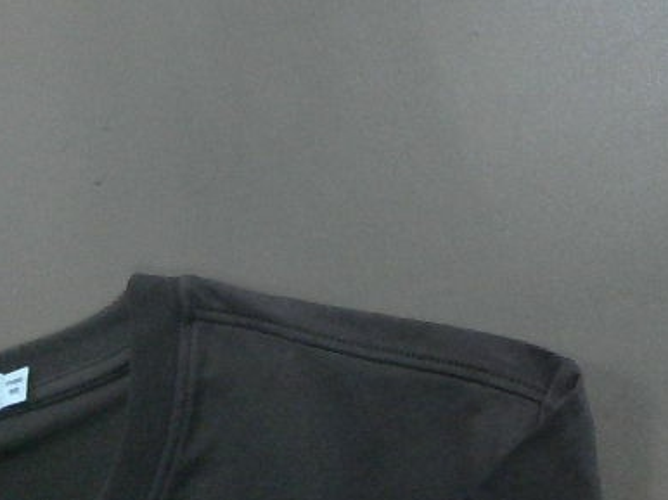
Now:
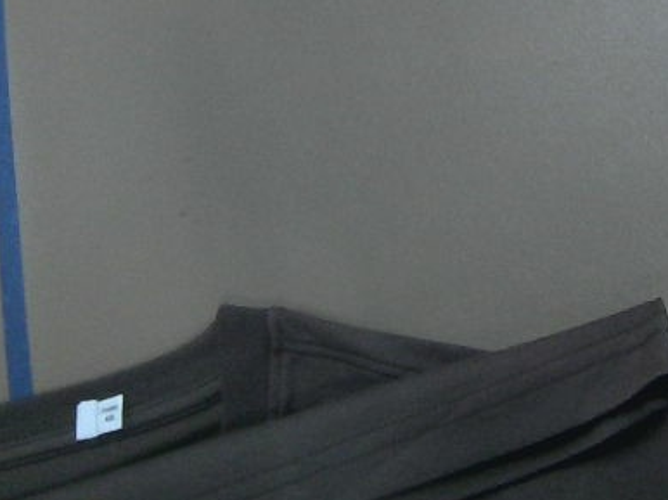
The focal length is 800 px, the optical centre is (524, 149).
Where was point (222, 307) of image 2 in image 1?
[134, 276]
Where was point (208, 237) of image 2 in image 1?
[121, 207]
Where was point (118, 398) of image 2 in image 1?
[23, 370]
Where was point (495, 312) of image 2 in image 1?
[410, 278]
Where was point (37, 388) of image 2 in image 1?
out of view
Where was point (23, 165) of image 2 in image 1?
out of view
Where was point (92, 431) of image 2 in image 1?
out of view
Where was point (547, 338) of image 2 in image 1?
[461, 303]
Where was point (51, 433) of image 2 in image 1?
out of view
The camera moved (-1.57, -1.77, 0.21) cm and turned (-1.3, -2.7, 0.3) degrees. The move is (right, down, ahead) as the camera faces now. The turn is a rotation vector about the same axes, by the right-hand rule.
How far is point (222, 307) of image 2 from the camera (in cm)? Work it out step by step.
Same point in image 1: (134, 276)
Lens distortion: small
Without the rotation = (134, 276) rotated by (1.3, 2.7, -0.3) degrees = (181, 257)
Disparity in y = 257 - 307 = -50 px
Pixels from centre = 257 - 149 = 108 px
Depth = (focal length * move down - pixels from centre * move ahead) / disparity = (800 * (-1.77) - 108 * 0.21) / (-50) = (-1416 - 22.68) / (-50) = -1438.68 / (-50) = 28.8 cm
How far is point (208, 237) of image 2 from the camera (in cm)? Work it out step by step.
Same point in image 1: (121, 207)
Lens distortion: small
Without the rotation = (121, 207) rotated by (1.3, 2.7, -0.3) degrees = (168, 190)
Disparity in y = 190 - 237 = -47 px
Pixels from centre = 190 - 149 = 41 px
Depth = (focal length * move down - pixels from centre * move ahead) / disparity = (800 * (-1.77) - 41 * 0.21) / (-47) = (-1416 - 8.61) / (-47) = -1424.61 / (-47) = 30.3 cm
